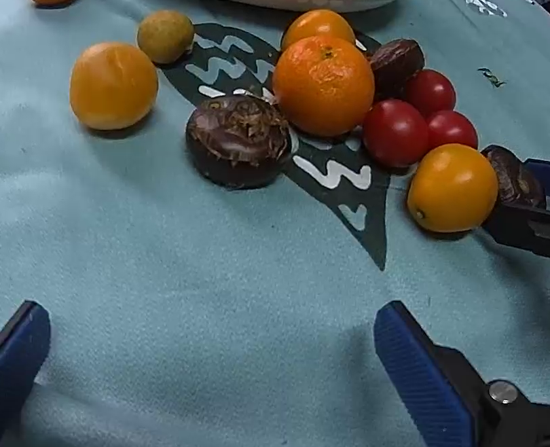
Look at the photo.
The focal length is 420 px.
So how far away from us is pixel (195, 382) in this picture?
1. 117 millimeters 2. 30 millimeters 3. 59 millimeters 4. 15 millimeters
1
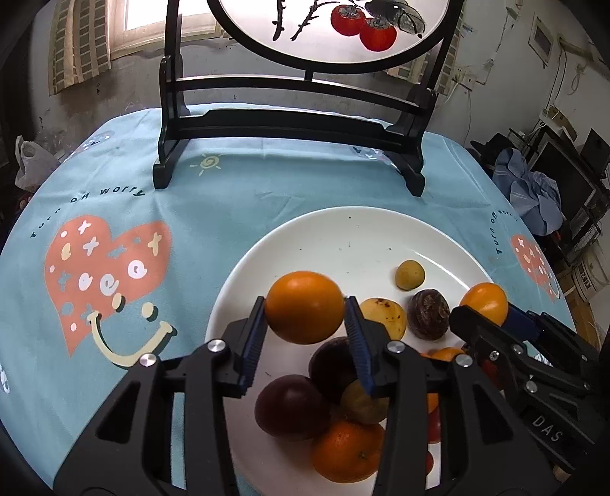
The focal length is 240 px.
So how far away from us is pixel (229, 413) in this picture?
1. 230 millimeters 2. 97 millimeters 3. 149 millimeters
2
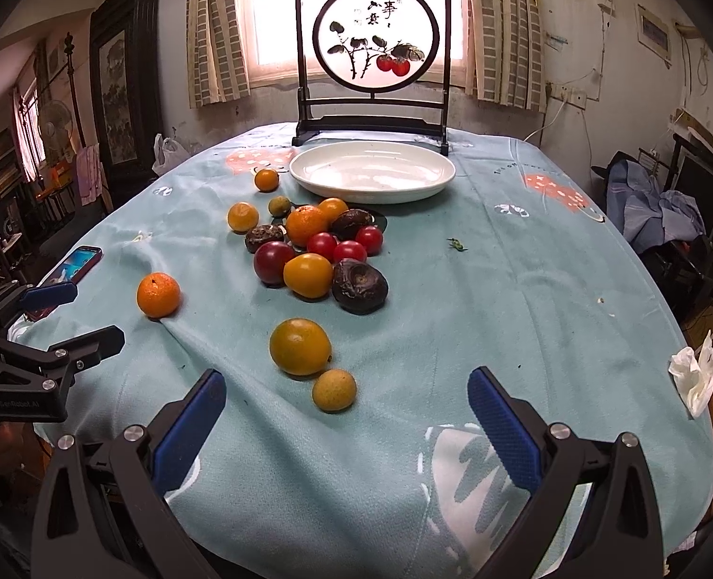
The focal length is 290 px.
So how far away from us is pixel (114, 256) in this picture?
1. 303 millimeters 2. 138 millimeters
1
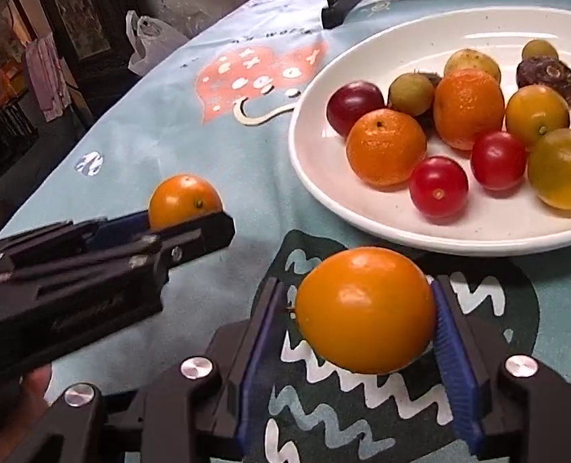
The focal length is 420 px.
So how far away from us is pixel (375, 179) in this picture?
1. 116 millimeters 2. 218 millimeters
2
